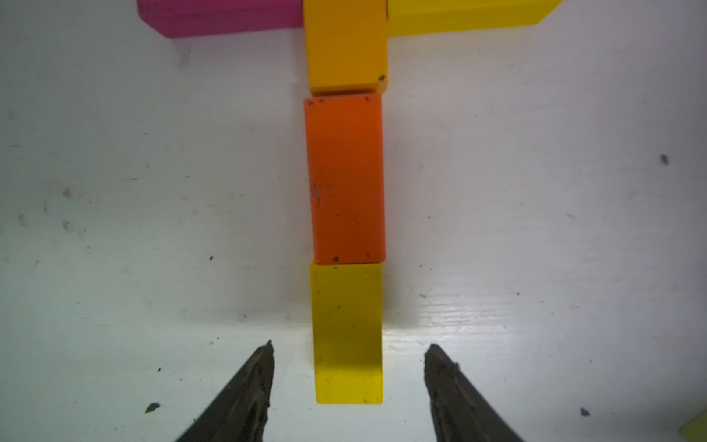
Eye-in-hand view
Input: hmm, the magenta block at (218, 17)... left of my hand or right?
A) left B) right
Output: A
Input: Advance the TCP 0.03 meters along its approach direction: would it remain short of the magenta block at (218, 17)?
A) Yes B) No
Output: A
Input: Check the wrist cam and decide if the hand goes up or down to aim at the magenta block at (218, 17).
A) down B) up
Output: B
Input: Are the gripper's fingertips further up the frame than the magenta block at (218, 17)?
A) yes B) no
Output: B
